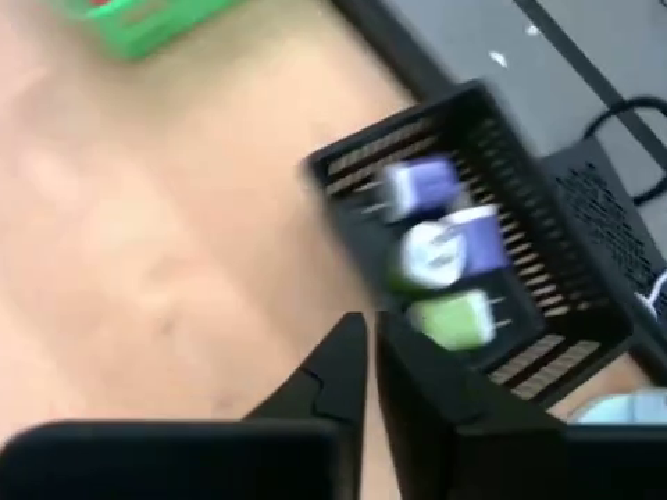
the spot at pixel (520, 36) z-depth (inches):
53.3
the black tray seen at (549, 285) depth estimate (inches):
10.1
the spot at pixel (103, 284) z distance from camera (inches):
9.0
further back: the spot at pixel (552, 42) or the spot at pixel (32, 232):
spot at pixel (552, 42)
